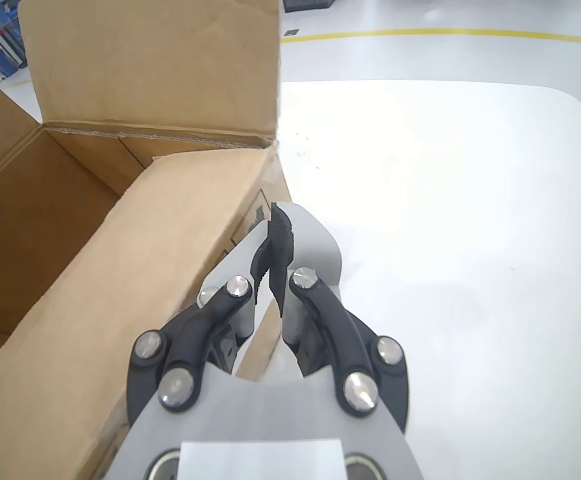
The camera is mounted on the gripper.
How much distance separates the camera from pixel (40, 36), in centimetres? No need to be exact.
About 17 centimetres
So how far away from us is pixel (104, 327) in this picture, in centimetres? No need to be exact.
About 10 centimetres
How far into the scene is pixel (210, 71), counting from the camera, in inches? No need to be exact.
About 5 inches
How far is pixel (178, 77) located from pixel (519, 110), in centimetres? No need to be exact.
About 41 centimetres
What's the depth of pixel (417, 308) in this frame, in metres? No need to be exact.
About 0.22 metres
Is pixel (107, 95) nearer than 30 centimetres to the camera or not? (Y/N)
Y
